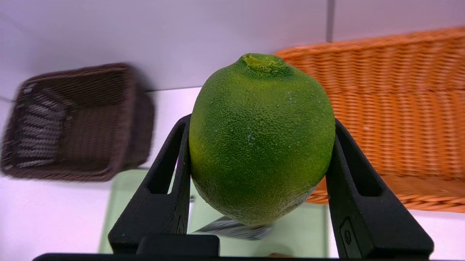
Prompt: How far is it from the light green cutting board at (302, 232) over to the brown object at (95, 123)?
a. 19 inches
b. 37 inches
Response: a

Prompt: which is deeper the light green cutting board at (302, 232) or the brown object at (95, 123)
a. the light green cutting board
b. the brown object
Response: b

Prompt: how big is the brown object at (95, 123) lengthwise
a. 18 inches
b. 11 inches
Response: b

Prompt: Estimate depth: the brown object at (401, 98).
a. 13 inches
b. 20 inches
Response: a

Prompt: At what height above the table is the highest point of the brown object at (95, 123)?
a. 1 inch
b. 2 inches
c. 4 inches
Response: c

